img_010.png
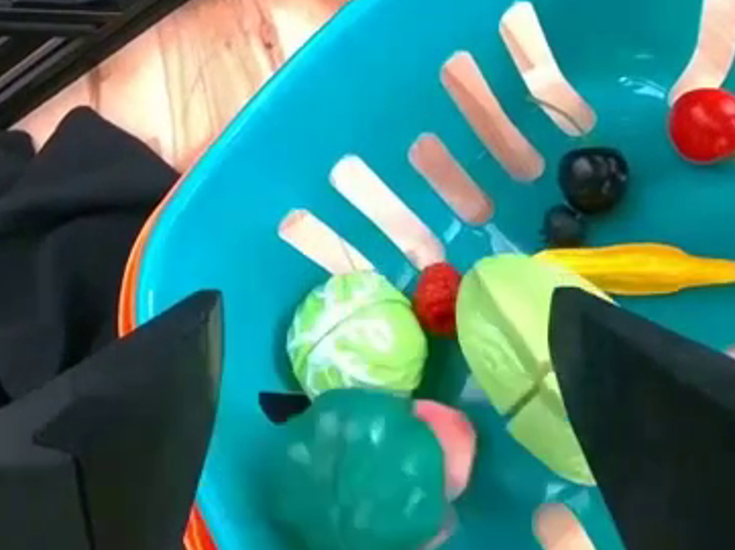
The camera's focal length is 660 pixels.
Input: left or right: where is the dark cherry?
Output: right
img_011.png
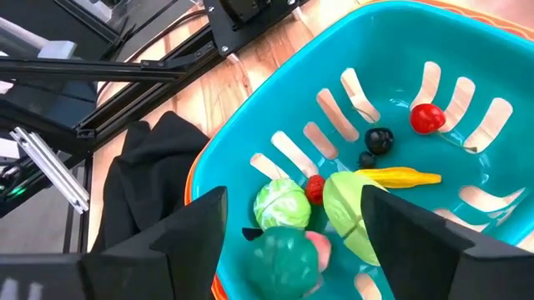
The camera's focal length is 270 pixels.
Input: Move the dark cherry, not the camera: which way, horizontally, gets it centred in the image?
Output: left
